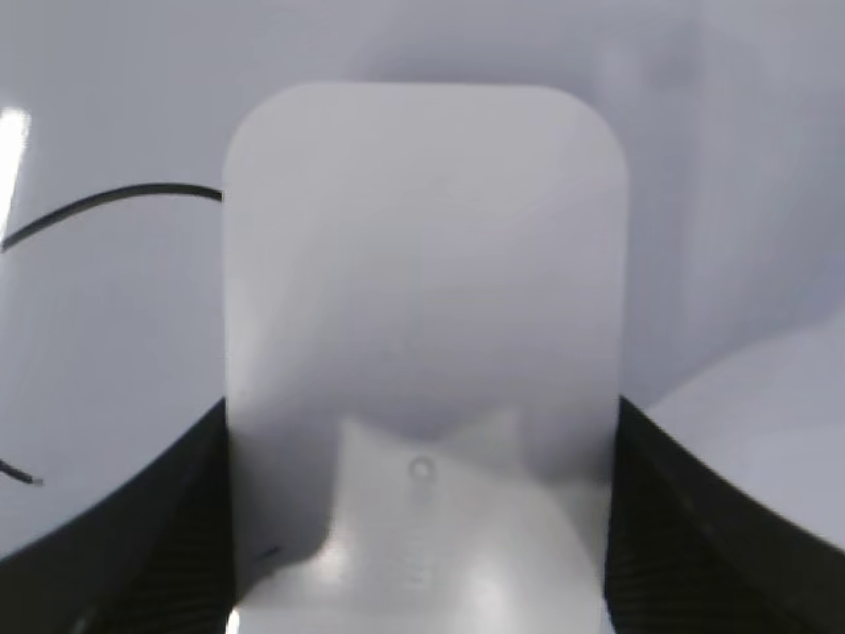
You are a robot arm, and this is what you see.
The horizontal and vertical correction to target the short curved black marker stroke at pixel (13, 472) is 0.094 m to the left and 0.027 m down.
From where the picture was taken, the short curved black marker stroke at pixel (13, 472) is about 0.151 m away.
